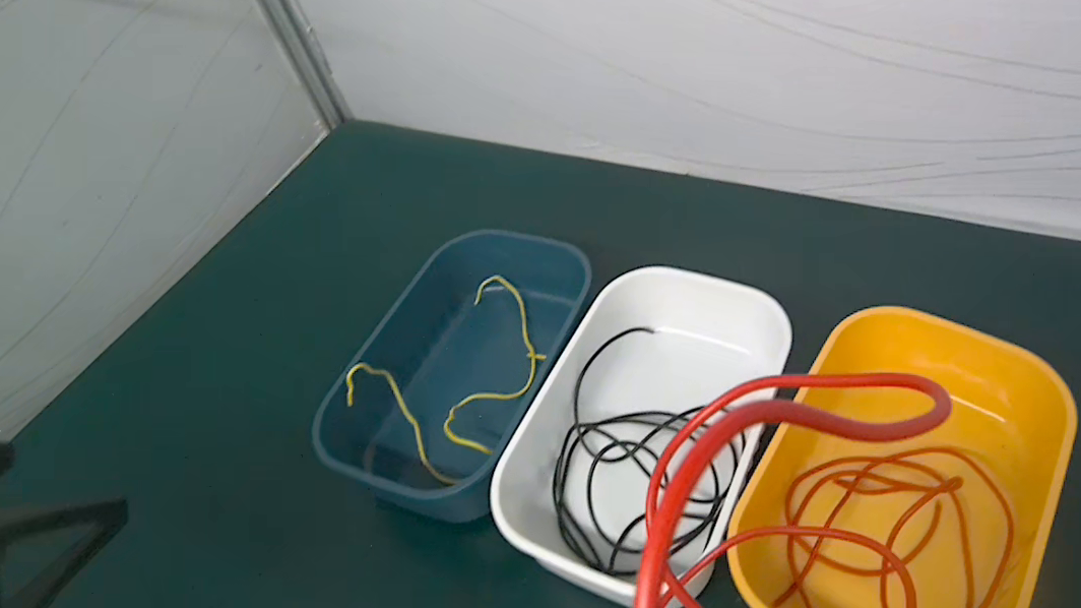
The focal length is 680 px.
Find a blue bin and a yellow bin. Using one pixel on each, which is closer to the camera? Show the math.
Blue bin: pixel (448, 345), depth ≈ 64.4 cm
Yellow bin: pixel (1010, 425), depth ≈ 50.6 cm
Comparison: 50.6 < 64.4
Closer: yellow bin
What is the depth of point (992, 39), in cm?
55.9
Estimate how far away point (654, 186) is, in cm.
76.1
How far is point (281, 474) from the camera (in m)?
0.582
